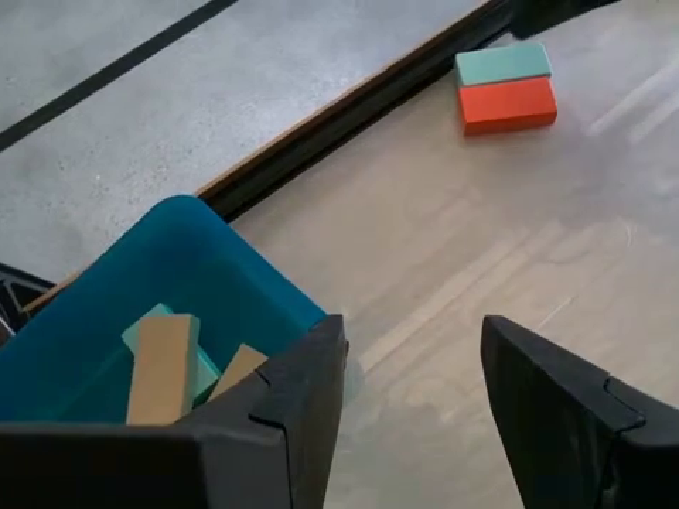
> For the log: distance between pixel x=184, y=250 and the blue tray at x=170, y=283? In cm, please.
roughly 2.4 centimeters
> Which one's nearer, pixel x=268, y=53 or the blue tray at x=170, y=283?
the blue tray at x=170, y=283
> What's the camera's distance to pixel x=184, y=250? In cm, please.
roughly 26.8 centimeters
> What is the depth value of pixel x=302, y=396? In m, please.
roughly 0.068 meters
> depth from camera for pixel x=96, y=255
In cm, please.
roughly 126.2 centimeters
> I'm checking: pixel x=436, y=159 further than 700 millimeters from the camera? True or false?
false
